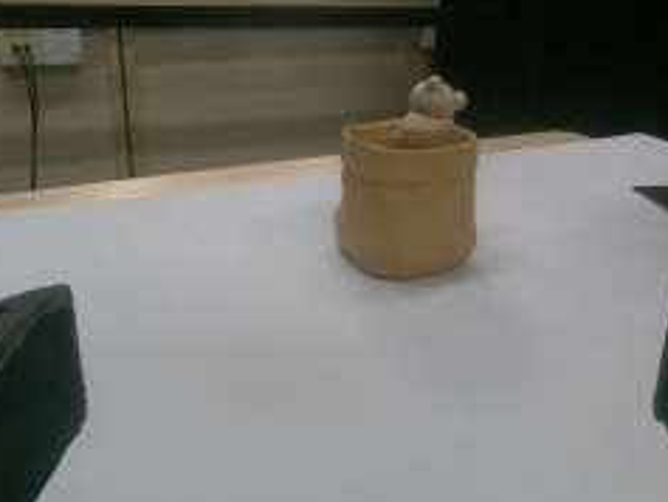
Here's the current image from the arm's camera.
Input: In terms of depth, which comes first from the camera: the surface at (373, 57) or the surface at (463, 63)? Answer in a sentence.
Output: Comparing how far the surface at (373, 57) and the surface at (463, 63) are from the camera, the nearer is the surface at (463, 63).
Input: How far is the surface at (463, 63) to the surface at (590, 114)? Answer in a sentence.
Output: The distance from the surface at (463, 63) to the surface at (590, 114) is 0.38 meters.
Input: Looking at this photo, what's the depth of the surface at (193, 424)? Answer in a sentence.
Output: Seen from the camera, the surface at (193, 424) lies at a depth of 0.24 meters.
